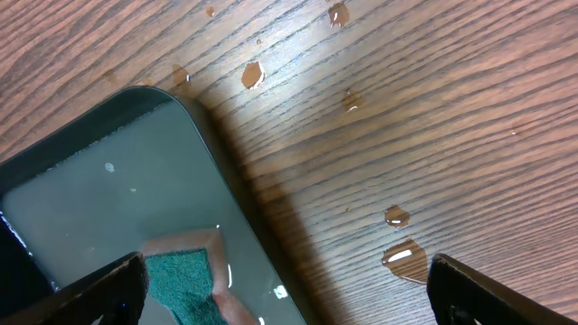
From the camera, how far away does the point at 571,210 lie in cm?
17.3

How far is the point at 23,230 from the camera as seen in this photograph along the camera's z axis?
20.8 centimetres

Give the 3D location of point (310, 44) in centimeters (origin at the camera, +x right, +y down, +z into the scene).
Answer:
(1.3, -6.5, 16.3)

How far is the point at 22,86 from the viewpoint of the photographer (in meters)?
0.184

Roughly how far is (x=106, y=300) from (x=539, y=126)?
8.46 inches

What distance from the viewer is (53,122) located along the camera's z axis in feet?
0.618

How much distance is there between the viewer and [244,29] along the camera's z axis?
0.538 feet

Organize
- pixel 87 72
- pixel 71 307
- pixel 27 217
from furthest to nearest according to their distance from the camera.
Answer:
pixel 27 217 > pixel 87 72 > pixel 71 307

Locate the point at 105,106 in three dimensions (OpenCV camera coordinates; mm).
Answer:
(-88, -27, 142)

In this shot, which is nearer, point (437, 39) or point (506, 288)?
point (506, 288)

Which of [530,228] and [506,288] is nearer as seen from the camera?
[506,288]

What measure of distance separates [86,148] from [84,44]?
0.064m

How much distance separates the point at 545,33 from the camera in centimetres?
15.1

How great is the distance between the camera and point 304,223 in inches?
7.53

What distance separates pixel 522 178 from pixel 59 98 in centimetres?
28.8

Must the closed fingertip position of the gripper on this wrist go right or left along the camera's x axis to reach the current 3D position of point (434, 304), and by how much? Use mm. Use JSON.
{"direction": "right", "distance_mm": 47}

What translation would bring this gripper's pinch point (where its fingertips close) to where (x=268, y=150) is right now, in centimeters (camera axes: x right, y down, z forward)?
(-1.1, -4.2, 8.6)

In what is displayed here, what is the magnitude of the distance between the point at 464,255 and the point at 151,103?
215 millimetres

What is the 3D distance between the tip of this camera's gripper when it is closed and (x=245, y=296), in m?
0.131

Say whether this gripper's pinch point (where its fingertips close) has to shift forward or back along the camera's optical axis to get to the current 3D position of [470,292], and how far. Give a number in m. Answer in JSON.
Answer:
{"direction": "back", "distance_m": 0.021}

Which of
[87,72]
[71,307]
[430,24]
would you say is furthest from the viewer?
[87,72]

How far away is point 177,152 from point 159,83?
0.043 metres

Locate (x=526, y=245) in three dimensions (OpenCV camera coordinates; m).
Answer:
(0.150, 0.052, 0.181)

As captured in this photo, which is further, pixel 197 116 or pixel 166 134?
pixel 166 134

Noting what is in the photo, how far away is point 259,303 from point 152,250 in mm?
83

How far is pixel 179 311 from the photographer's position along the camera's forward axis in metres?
0.194

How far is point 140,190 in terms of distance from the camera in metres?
0.193
